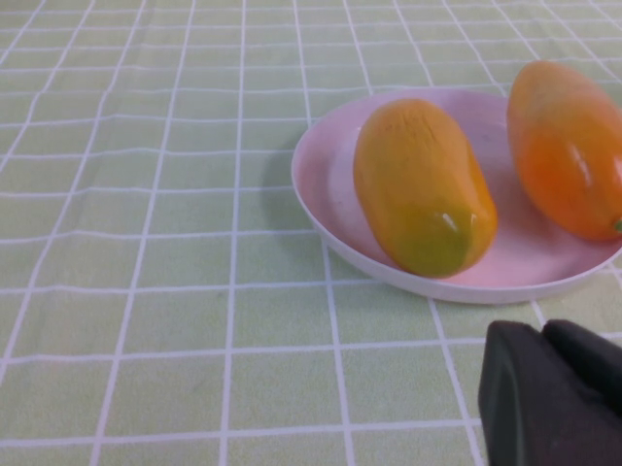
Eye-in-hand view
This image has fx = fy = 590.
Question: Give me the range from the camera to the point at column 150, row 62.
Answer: approx. 453 millimeters

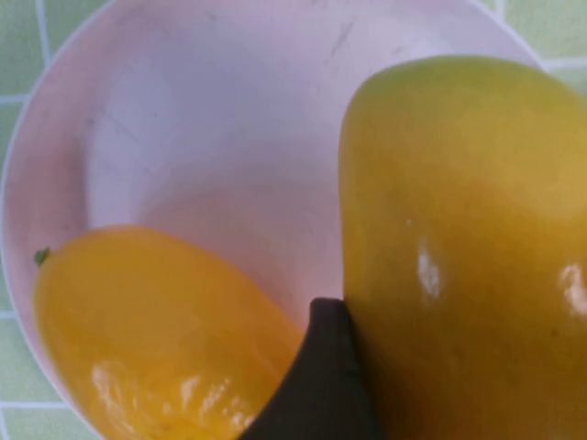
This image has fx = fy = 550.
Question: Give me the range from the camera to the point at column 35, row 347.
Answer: approx. 191 millimeters

